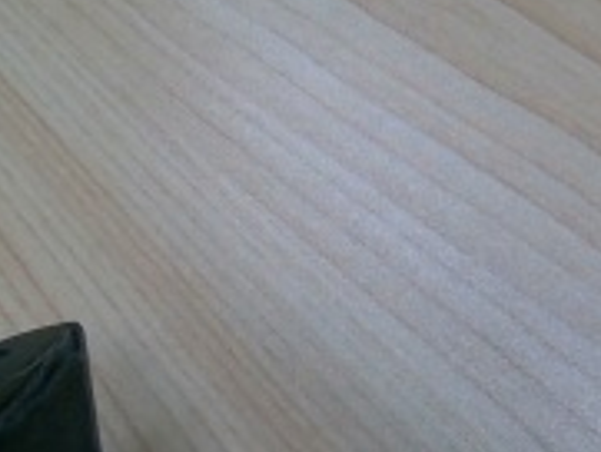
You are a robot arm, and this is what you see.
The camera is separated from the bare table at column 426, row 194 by 11.5cm.
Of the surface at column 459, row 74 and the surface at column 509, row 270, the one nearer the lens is the surface at column 509, row 270.
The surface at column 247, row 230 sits 11.5cm from the camera.
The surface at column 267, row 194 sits 11.8cm from the camera.
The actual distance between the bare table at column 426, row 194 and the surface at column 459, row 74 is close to 2.6cm.
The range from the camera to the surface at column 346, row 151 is 12.1cm.
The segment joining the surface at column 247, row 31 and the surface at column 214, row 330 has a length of 6.0cm.
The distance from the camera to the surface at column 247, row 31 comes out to 13.8cm.
